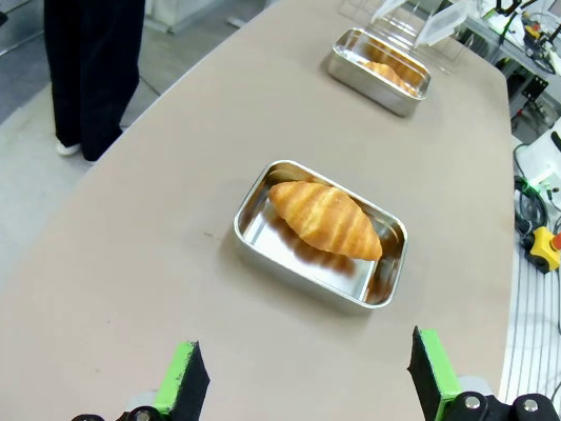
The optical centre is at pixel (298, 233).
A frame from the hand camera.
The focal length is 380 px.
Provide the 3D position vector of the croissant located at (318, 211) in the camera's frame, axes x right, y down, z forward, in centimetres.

2.2, -2.4, 42.1

